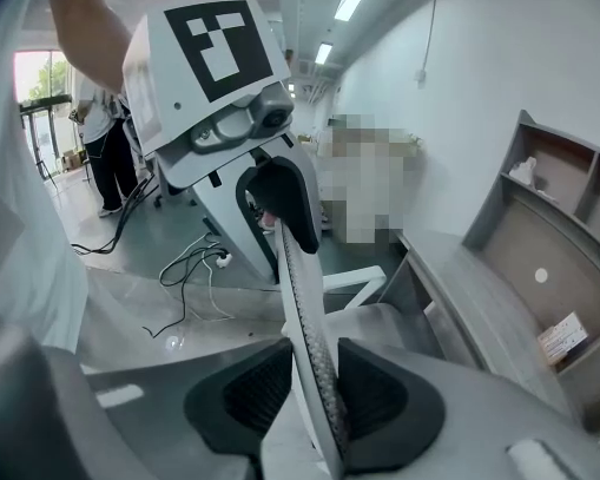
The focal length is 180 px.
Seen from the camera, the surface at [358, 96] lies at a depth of 2.235 m.
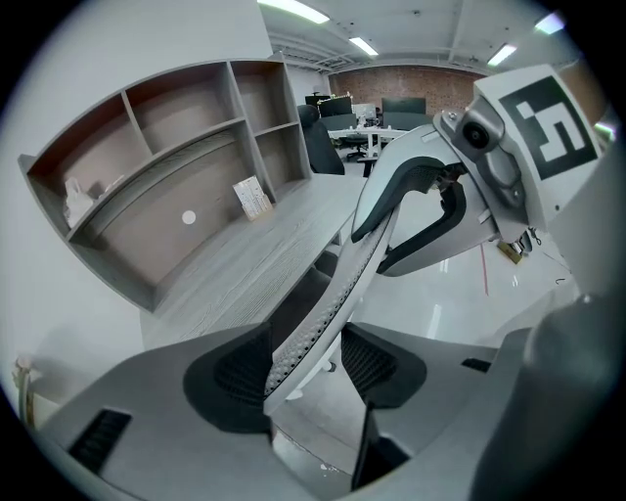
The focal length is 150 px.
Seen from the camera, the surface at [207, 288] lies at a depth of 0.350 m.
